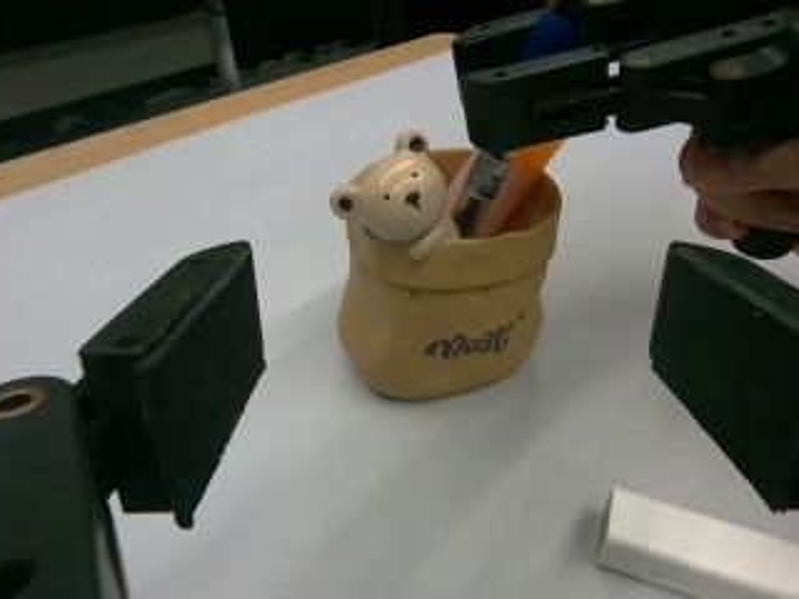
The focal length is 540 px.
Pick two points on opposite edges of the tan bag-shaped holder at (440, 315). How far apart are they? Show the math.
True size ~ 8.3 cm
Opposite edges: (339, 321), (543, 274)
Size in the image = sqrt((543 - 339)**2 + (321 - 274)**2) = 209 px
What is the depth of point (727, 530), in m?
0.163
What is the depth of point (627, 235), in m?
0.314
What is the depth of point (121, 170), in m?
0.366
